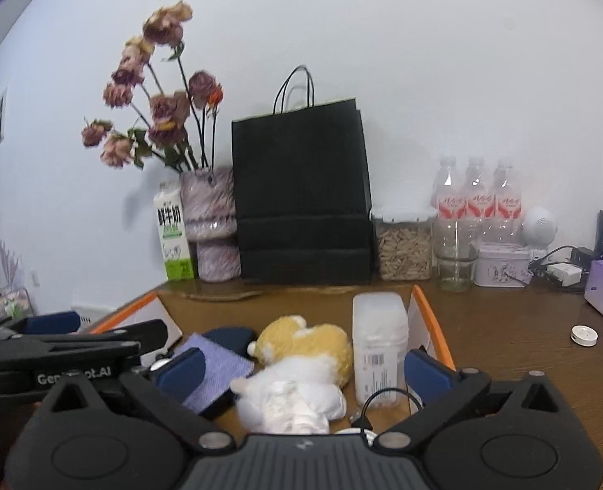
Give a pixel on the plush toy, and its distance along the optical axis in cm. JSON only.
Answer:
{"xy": [301, 360], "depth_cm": 23.4}

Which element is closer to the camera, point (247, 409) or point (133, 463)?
point (133, 463)

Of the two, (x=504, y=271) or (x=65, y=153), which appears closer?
(x=504, y=271)

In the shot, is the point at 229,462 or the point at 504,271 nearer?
the point at 229,462

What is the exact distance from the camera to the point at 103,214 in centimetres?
88.3

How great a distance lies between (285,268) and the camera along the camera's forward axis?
1.931 feet

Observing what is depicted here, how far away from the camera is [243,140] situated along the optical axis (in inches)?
22.54

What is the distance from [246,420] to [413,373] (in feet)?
0.483

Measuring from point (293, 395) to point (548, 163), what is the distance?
68.2 cm

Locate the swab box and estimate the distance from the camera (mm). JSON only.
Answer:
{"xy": [379, 347], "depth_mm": 215}

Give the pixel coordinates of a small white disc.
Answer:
(583, 335)

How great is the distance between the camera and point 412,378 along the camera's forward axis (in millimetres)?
115

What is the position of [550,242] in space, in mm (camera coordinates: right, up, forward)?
(509, 21, 476)

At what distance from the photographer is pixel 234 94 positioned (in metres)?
0.661

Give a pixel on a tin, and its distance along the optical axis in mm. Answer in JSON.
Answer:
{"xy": [502, 265], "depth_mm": 447}

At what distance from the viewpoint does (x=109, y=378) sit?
10.1cm

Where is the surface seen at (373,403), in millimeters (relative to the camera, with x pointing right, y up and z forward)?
(60, -129, 223)

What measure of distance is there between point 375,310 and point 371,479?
0.675ft

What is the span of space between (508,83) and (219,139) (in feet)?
2.226

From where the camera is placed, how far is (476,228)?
50.4 cm

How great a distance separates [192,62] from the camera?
0.672 m
